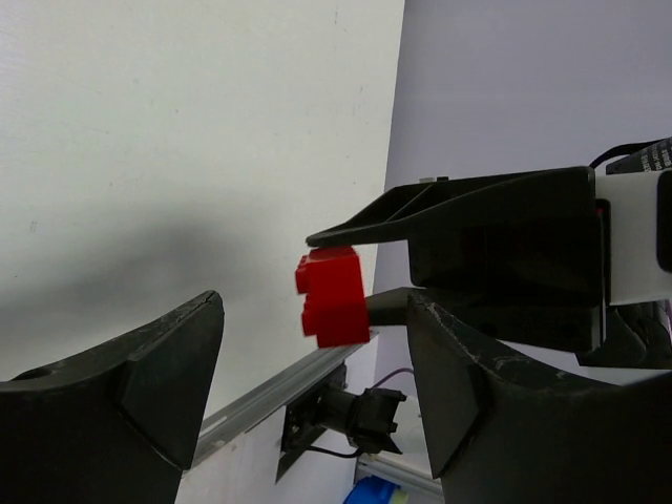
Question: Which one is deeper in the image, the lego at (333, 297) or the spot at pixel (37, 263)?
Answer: spot at pixel (37, 263)

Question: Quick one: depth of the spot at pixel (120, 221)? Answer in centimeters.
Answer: 29.5

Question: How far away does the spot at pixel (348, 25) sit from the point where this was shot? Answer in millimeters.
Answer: 567

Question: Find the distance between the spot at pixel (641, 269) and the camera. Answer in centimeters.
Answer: 17.5

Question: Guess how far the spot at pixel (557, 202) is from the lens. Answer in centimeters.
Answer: 17.0

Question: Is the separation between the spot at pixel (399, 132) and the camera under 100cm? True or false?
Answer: true

